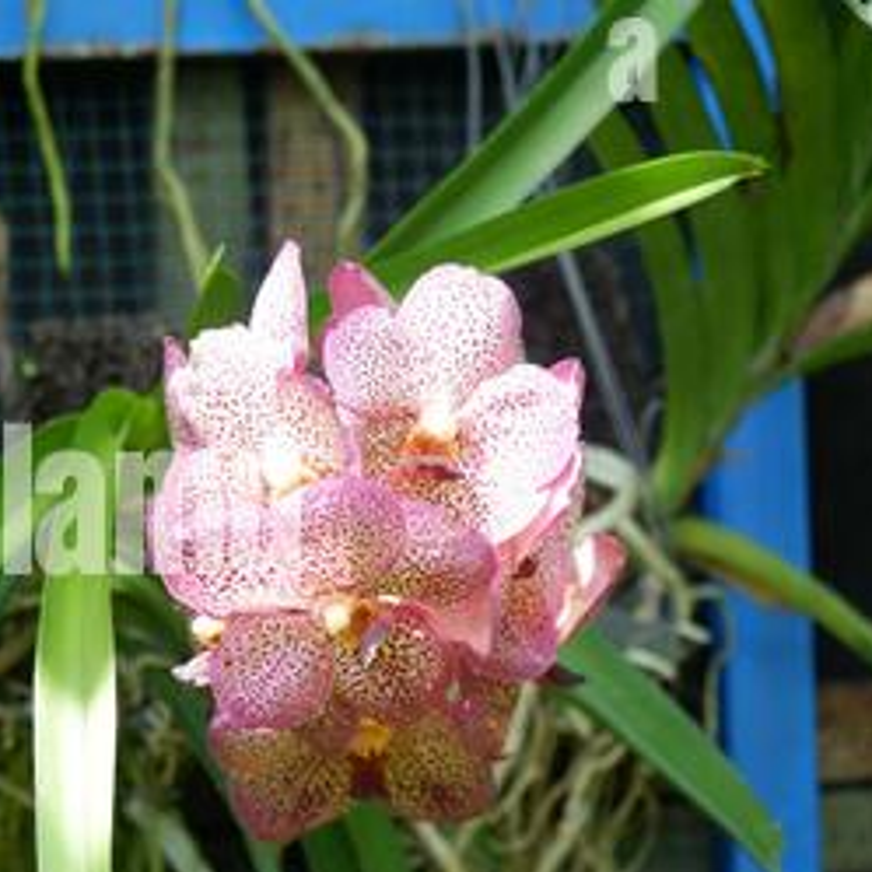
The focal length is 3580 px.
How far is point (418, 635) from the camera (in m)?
0.83
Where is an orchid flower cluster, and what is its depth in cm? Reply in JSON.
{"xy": [369, 544], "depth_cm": 82.2}
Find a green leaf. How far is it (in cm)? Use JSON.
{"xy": [82, 775], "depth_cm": 87.6}
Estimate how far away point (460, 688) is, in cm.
85.0
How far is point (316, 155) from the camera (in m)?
1.15
